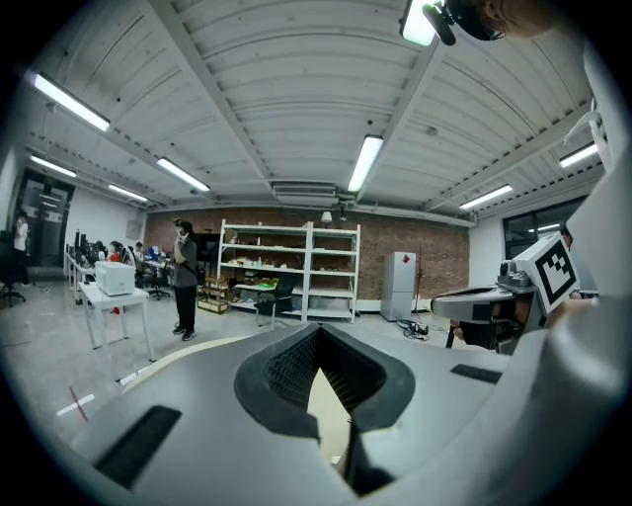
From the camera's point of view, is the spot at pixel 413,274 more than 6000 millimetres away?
no

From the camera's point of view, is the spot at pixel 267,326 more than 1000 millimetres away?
yes

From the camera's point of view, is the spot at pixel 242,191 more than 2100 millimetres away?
yes

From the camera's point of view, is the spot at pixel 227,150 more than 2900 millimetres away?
no

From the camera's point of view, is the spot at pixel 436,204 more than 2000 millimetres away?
yes

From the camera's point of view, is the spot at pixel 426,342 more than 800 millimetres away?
yes

